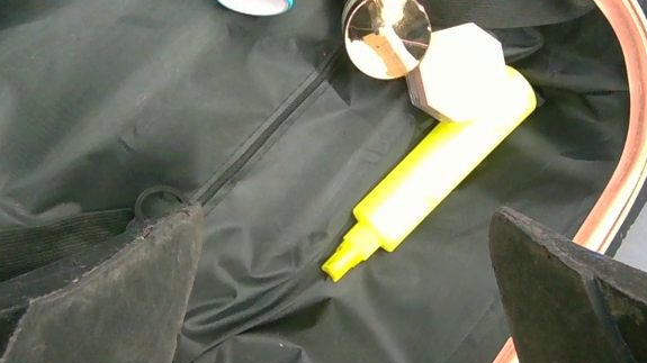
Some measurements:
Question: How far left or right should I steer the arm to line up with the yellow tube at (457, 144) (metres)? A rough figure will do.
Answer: 0.08 right

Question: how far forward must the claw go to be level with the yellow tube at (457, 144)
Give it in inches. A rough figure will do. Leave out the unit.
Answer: 6

